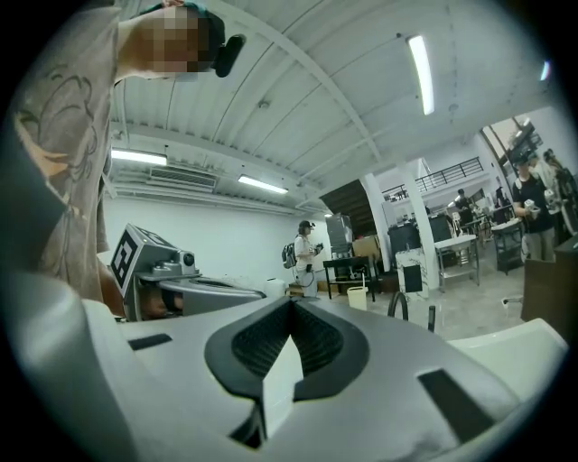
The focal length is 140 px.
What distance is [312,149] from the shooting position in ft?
7.609

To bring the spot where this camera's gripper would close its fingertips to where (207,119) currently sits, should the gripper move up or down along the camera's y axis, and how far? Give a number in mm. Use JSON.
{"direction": "up", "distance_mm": 1527}

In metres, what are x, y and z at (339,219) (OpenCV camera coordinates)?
(1.327, -0.250, 3.492)

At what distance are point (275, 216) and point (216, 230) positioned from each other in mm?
1972

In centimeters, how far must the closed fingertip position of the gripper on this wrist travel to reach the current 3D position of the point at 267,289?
366.5

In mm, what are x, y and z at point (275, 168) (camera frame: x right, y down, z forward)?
(-268, -1231, 2609)

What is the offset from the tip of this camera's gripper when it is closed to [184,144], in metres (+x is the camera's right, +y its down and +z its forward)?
(-1.478, -1.254, 1.362)

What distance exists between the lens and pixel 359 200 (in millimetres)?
3859

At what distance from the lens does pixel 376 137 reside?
202.7cm

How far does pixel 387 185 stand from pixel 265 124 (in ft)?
25.663

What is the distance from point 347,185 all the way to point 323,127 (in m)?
2.182

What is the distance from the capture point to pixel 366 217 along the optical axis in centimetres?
415.9

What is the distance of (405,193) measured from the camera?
20.135 ft

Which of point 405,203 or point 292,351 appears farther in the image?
point 405,203

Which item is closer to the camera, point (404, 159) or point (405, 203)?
point (404, 159)

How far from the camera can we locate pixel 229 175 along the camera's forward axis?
8.821 ft

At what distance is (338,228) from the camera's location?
137.51 inches

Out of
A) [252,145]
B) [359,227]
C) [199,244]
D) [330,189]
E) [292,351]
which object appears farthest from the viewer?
[359,227]

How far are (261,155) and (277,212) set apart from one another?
2.392 metres

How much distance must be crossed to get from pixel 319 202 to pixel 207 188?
3.433 m

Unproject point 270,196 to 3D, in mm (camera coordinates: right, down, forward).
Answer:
(-562, -989, 4002)

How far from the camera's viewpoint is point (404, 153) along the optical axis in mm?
2139

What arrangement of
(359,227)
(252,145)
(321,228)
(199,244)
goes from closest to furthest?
1. (252,145)
2. (199,244)
3. (359,227)
4. (321,228)

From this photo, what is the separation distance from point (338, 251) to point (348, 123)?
284.8 cm

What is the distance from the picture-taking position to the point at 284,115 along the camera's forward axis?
155.7cm

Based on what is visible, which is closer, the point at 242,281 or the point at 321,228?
the point at 242,281

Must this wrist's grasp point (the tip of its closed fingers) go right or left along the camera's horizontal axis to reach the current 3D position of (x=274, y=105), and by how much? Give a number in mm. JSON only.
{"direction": "left", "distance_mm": 187}
